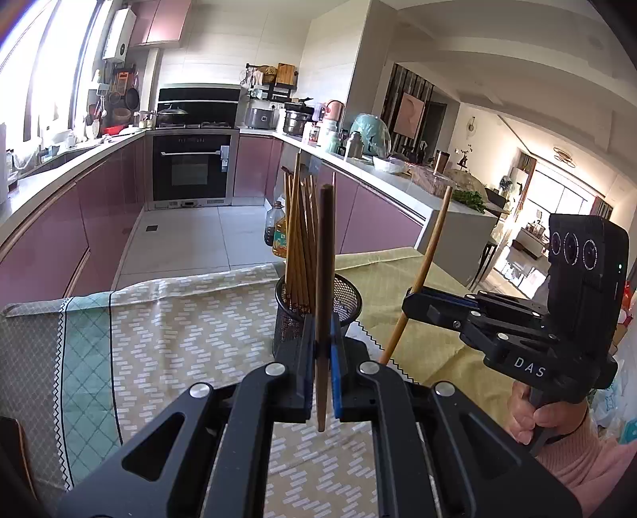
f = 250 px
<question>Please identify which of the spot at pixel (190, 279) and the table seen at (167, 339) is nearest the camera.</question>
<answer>table seen at (167, 339)</answer>
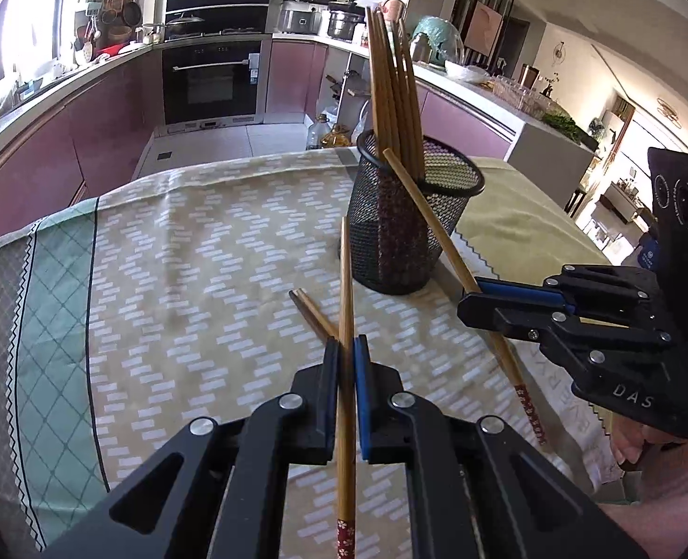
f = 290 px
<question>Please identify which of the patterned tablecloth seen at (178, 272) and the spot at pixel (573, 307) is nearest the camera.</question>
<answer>spot at pixel (573, 307)</answer>
